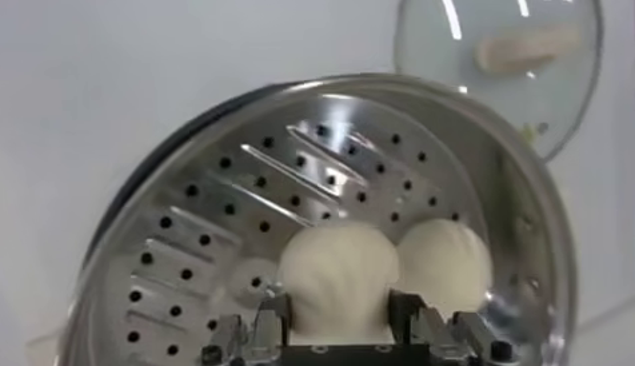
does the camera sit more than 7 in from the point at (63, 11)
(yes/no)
yes
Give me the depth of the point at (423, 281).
28.3 cm
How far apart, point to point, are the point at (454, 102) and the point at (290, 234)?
12.4 cm
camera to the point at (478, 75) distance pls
49.2 cm
